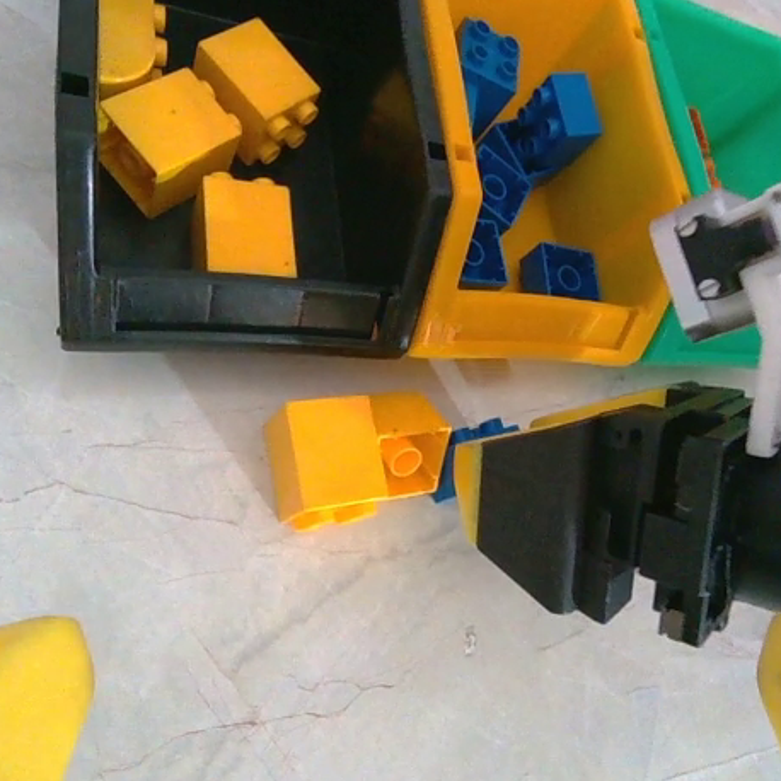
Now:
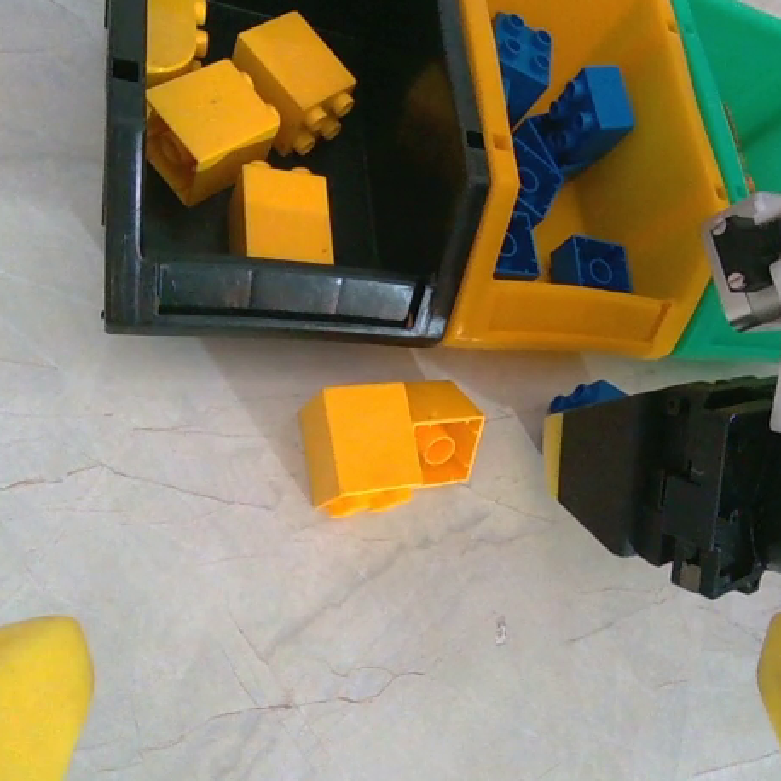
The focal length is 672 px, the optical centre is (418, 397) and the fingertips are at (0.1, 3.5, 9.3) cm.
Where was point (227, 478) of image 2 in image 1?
[191, 494]
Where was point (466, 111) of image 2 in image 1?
[428, 122]
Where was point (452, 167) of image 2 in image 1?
[415, 178]
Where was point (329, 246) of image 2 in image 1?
[292, 258]
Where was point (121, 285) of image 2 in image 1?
[76, 302]
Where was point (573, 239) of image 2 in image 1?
[542, 246]
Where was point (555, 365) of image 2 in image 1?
[525, 374]
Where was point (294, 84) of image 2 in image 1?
[255, 93]
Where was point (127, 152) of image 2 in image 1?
[77, 168]
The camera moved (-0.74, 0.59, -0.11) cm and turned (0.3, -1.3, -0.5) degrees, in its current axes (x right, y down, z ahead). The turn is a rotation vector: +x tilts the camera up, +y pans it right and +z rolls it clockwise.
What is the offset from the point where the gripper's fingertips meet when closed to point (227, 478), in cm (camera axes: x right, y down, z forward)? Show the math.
In image 1: (191, 494)
Lens distortion: small, but the parallax is too slight for a reliable depth
Depth ≈ 24.0 cm
Right of the camera = (x - centre x) * depth / focal length = (227 - 418) * 24.0 / 672 = -6.8 cm
Down from the camera = (y - centre y) * depth / focal length = (478 - 397) * 24.0 / 672 = 2.9 cm
Offset = (right, down, depth) - fingertips = (-6.8, 2.9, 24.0) - (0.1, 3.5, 9.3) = (-6.9, -0.6, 14.7) cm
Between the fingers? no
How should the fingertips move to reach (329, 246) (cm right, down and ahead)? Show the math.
In image 1: (292, 258)
Lens distortion: small
Without the rotation = (292, 258) rotated by (-0.3, 1.3, 0.5) degrees = (309, 261)
Disparity in x = 309 - 329 = -20 px
Pixels from centre = 309 - 418 = -109 px
Depth = (focal length * move right - pixels from centre * move ahead) / disparity = (672 * (-0.74) - (-109) * (-0.11)) / (-20) = (-497.28 - 11.99) / (-20) = -509.27 / (-20) = 25.5 cm
Right of the camera = (x - centre x) * depth / focal length = (329 - 418) * 25.5 / 672 = -3.4 cm
Down from the camera = (y - centre y) * depth / focal length = (246 - 397) * 25.5 / 672 = -5.7 cm
Offset = (right, down, depth) - fingertips = (-3.4, -5.7, 25.5) - (0.1, 3.5, 9.3) = (-3.5, -9.2, 16.2) cm
Between the fingers? no
